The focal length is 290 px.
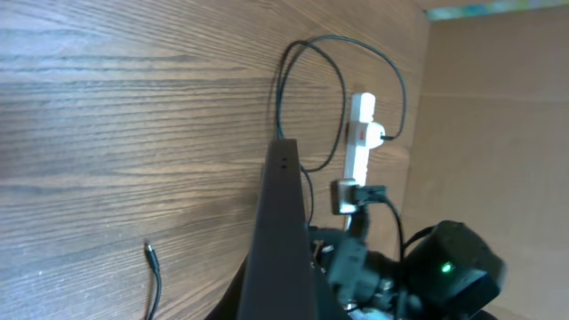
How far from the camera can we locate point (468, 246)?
0.870 feet

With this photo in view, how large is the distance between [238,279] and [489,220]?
906 mm

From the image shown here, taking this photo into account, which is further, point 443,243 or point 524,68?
point 524,68

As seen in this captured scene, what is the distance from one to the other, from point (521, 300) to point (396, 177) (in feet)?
1.424

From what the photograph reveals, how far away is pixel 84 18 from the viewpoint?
236mm

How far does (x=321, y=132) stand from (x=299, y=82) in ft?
0.356

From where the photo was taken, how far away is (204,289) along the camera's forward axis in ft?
1.248

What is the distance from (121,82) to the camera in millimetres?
264

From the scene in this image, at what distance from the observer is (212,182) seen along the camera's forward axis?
361 mm

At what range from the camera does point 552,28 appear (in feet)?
2.194

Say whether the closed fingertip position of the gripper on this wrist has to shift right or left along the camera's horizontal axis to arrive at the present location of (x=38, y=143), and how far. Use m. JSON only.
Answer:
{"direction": "left", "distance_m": 0.196}

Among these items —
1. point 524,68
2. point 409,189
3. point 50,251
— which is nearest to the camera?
point 50,251

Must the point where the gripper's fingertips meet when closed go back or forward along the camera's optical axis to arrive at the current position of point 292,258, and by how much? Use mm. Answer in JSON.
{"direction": "back", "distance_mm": 22}

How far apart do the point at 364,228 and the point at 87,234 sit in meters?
0.274

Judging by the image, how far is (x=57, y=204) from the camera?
24.4cm

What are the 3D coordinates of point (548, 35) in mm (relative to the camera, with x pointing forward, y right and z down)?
(674, 620, -295)

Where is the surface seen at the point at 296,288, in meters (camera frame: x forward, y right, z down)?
(0.065, 0.003, 0.029)

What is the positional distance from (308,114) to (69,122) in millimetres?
331

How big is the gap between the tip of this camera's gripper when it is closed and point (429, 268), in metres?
0.228

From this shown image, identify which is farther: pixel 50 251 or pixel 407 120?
pixel 407 120

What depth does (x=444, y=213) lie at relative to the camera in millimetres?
845

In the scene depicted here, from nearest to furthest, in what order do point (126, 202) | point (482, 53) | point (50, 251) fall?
point (50, 251)
point (126, 202)
point (482, 53)

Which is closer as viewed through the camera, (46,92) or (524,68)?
(46,92)

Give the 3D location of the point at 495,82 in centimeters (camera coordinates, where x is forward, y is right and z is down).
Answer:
(74.4, 54.8, -20.4)

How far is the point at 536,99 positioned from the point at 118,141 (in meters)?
0.885

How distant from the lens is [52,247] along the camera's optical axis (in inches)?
9.73

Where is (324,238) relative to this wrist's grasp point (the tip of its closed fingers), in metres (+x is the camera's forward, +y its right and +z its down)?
(0.169, 0.037, 0.038)
